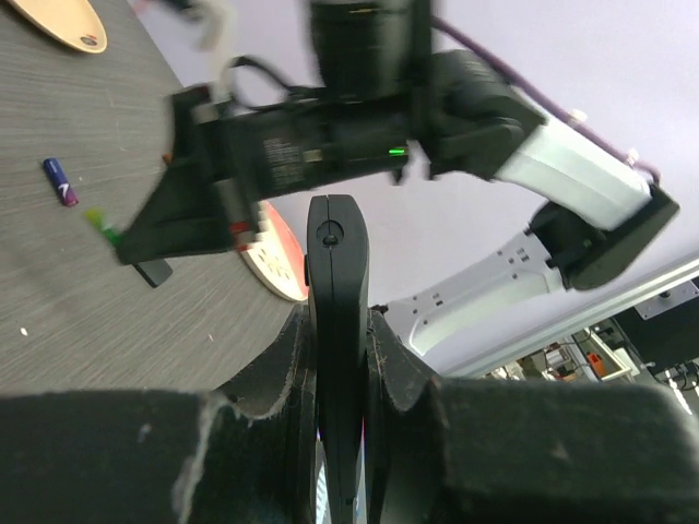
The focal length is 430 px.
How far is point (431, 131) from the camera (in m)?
0.271
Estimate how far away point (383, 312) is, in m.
0.514
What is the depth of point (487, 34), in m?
0.693
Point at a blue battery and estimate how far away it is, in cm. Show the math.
Pixel: (51, 166)
Edge pixels: (48, 159), (72, 205)
Apparent size = √((72 - 48)² + (205 - 159)²) = 52 px
Real size ≈ 4.4 cm
Distance = focal length · real size / apparent size = 430 · 4.4 / 52 = 36.4 cm
